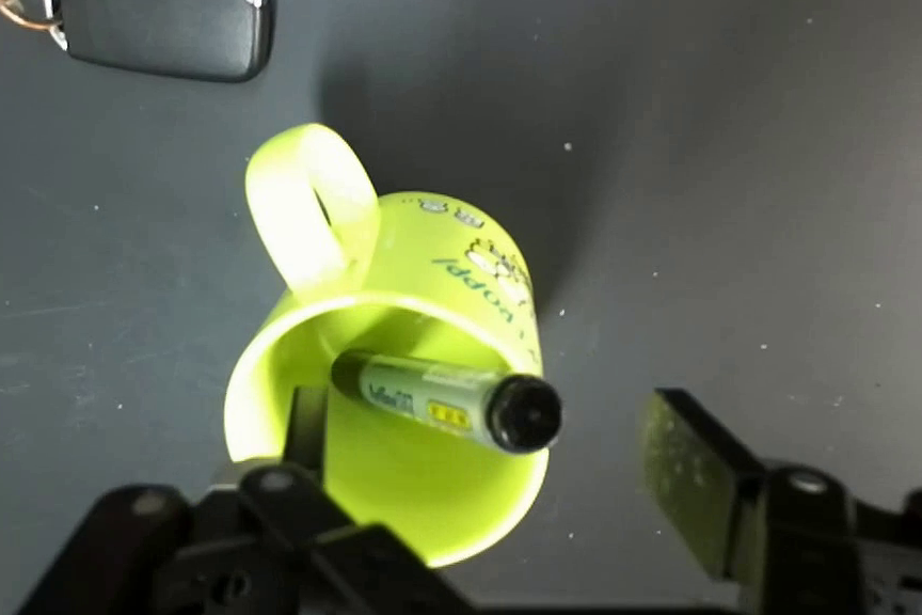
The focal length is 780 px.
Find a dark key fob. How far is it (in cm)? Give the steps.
Pixel: (161, 14)
Edge pixels: (47, 9), (270, 20)
Size in pixels = √((270 - 47)² + (20 - 9)²) = 223 px
Physical size ≈ 7.5 cm
Depth = focal length · physical size / size in pixels = 780 · 7.5 / 223 = 26.2 cm
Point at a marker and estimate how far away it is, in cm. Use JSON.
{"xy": [498, 409], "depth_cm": 16.6}
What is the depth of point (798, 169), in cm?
25.0
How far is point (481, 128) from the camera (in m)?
0.26
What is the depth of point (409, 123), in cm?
26.4
